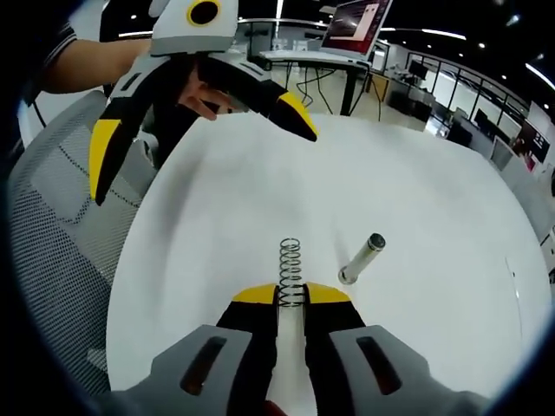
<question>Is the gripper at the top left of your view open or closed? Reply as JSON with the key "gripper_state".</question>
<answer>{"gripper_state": "open"}</answer>
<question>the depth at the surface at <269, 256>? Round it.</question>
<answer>15 centimetres</answer>
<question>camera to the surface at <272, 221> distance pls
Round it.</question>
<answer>18 centimetres</answer>
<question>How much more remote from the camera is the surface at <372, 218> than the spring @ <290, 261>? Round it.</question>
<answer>4 centimetres</answer>
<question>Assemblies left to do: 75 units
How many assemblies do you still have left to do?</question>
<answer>75 units</answer>
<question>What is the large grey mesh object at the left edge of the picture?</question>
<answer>A mesh-backed chair</answer>
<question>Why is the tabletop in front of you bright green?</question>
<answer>It isn't green; it's white.</answer>
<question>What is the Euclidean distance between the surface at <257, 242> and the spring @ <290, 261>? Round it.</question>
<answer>3 centimetres</answer>
